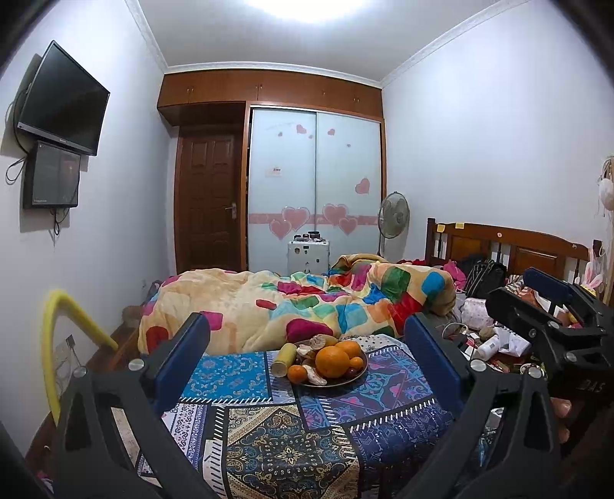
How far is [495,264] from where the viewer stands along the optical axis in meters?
1.035

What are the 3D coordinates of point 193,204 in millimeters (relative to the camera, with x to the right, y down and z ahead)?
(-1401, -527, 2621)

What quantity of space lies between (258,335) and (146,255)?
191.7 cm

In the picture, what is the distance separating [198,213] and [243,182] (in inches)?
34.83

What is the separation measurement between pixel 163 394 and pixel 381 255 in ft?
7.670

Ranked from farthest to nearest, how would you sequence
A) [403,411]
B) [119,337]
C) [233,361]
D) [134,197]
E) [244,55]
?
1. [244,55]
2. [134,197]
3. [119,337]
4. [233,361]
5. [403,411]

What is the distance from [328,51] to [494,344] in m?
2.651

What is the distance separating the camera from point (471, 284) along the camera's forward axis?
43.19 inches

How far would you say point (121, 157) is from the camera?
132.7 centimetres

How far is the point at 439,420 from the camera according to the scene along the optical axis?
10.42 inches

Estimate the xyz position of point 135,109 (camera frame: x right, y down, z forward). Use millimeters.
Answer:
(-1496, -1192, 1369)

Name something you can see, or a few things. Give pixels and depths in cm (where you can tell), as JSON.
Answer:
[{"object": "rumpled colourful quilt", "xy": [307, 303], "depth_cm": 94.7}, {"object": "yellow foam tube", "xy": [48, 339]}, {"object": "patterned cloth", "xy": [284, 438], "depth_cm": 26.4}, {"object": "banana", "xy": [285, 359], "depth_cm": 41.9}, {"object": "wooden headboard", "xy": [510, 250], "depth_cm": 104.9}, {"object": "dark plate", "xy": [356, 377], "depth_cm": 39.1}]

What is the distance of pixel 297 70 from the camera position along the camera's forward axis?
2.063 meters

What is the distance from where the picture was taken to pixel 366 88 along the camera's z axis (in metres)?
2.300

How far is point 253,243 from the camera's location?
230.1 centimetres

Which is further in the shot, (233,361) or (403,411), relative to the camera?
(233,361)

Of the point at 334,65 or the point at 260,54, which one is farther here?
the point at 334,65

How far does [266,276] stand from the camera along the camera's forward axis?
1248 mm
